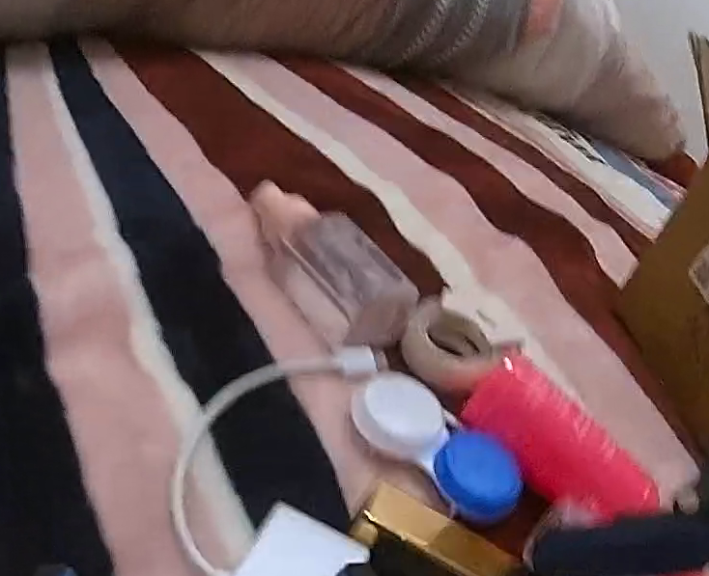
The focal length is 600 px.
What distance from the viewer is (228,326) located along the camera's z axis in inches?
8.12

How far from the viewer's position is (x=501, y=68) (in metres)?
0.682

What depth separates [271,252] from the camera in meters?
0.245

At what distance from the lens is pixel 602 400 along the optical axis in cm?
25.2

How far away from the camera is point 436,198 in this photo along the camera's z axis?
35.3cm

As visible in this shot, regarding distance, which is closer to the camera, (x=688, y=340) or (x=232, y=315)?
(x=232, y=315)

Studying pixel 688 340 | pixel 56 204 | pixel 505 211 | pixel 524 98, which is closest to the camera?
pixel 56 204

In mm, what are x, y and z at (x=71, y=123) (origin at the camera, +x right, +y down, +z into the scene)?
(-163, -108, 325)

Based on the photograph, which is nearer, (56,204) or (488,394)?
(488,394)

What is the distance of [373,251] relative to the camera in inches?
9.34

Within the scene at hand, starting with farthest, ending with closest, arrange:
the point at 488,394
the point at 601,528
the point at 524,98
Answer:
1. the point at 524,98
2. the point at 488,394
3. the point at 601,528

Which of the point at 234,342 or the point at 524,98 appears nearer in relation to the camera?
the point at 234,342

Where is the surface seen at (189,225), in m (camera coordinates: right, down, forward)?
(-0.070, -0.028, 0.250)

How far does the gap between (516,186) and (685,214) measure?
16.0 centimetres

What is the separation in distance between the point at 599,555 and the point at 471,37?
1.961ft

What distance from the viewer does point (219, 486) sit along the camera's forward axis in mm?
152

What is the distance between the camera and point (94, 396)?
16.2cm

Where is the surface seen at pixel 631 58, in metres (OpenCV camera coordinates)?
(0.396, -0.332, 0.719)

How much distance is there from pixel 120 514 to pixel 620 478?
0.519 ft

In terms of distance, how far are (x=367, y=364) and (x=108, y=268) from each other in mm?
103

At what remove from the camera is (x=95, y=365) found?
6.77 inches

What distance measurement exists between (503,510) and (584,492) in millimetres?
31

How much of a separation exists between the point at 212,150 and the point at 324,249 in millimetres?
136
